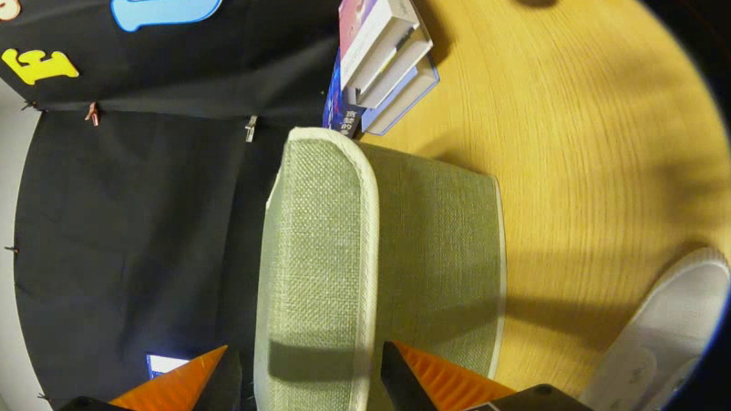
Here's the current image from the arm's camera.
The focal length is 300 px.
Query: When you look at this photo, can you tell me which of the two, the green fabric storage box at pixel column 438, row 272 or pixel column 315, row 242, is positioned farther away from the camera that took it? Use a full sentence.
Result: Of the green fabric storage box at pixel column 438, row 272 and pixel column 315, row 242, the more remote from the camera is the green fabric storage box at pixel column 438, row 272.
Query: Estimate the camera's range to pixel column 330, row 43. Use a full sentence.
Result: From the lens, pixel column 330, row 43 is about 70.5 cm away.
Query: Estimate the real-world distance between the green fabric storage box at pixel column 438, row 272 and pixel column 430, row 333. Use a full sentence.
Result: Going straight from the green fabric storage box at pixel column 438, row 272 to pixel column 430, row 333 covers 4.5 cm.
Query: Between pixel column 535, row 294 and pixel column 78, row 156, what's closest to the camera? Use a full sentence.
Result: Weighing pixel column 535, row 294 against pixel column 78, row 156 for camera distance, the nearer is pixel column 535, row 294.
